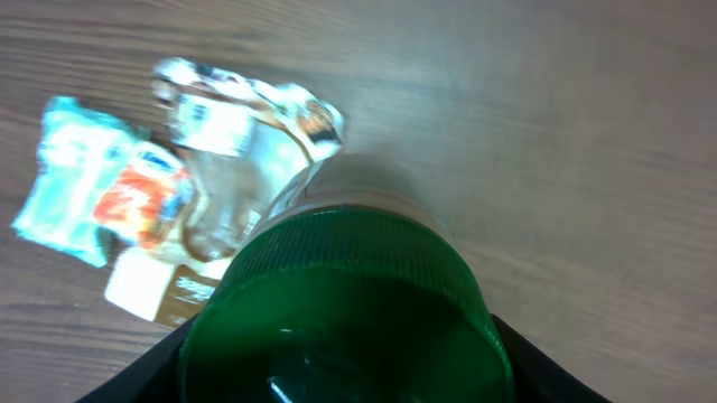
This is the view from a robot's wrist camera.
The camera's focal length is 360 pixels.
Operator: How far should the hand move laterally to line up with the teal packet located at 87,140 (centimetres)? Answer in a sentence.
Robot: Measured left/right from the fingertips, the teal packet located at 87,140 sits 21.9 cm to the left.
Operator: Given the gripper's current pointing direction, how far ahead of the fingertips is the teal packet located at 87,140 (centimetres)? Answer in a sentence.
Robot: For the fingertips to be even with the teal packet located at 87,140, the arm must advance 21.3 cm.
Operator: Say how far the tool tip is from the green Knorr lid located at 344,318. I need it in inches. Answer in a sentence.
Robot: The distance separating the green Knorr lid located at 344,318 from the fingertips is 1.4 in.
